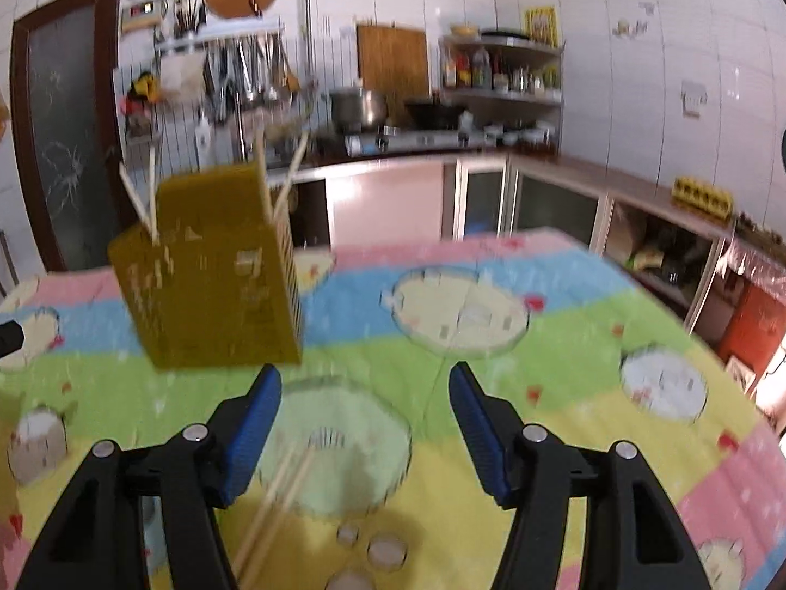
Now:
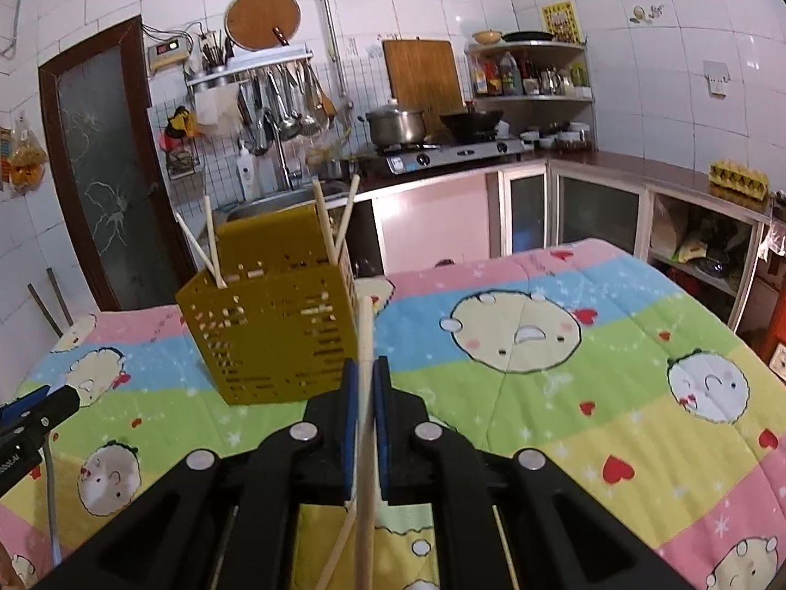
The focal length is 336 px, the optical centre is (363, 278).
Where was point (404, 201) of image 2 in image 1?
[358, 183]
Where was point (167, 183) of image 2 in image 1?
[124, 148]
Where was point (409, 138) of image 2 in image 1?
[370, 119]
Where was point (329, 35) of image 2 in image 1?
[304, 12]
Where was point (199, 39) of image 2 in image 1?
[174, 4]
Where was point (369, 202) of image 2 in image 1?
[322, 181]
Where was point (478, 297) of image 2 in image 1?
[422, 278]
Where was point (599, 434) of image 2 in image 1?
[545, 423]
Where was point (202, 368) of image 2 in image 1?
[134, 332]
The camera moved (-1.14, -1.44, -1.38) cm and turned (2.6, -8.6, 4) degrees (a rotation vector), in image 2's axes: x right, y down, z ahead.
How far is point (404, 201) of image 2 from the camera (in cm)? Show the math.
Match in image 1: (358, 183)
Lens distortion: small
With the camera's turn undone = (358, 183) rotated by (-2.6, 8.6, -4) degrees = (402, 197)
Shift in y = 197 - 201 = -4 px, too small to triangulate
Depth by eye: about 124.8 cm
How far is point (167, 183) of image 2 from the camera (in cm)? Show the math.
Match in image 1: (124, 148)
Lens distortion: too large to triangulate
Depth by eye: about 136.5 cm
